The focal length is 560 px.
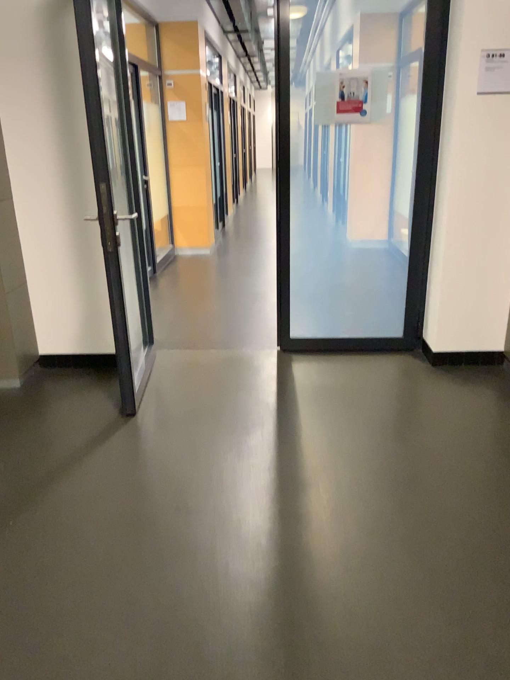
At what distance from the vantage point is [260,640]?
167 centimetres

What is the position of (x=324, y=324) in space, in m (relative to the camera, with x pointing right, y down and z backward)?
(0.48, -0.06, -3.86)

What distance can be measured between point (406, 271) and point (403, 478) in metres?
1.63

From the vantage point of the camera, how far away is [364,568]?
194 centimetres

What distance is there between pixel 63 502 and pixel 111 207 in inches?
53.0

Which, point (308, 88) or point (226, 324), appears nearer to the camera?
point (308, 88)

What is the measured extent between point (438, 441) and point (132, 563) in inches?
61.0

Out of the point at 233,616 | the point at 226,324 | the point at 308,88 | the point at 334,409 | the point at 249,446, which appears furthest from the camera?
the point at 226,324

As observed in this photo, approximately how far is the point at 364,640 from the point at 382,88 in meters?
2.88

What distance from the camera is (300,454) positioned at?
8.73 feet

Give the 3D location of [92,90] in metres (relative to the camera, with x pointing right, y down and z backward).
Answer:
(-0.71, -1.07, -2.49)

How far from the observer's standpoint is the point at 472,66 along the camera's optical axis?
3031 mm

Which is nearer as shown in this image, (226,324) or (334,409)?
(334,409)

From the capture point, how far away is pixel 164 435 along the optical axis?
9.38ft

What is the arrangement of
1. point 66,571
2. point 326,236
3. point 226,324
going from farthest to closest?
point 226,324
point 326,236
point 66,571

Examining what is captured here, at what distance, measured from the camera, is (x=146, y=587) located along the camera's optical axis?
1885 millimetres

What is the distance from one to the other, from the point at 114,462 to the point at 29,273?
1.43 meters

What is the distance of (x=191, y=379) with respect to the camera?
139 inches

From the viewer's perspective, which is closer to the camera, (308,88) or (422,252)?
(308,88)

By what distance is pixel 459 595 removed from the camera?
5.99ft

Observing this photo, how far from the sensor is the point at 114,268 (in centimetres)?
272

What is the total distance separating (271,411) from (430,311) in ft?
4.15

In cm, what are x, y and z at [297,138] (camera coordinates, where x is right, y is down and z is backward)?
(26, -117, -339)
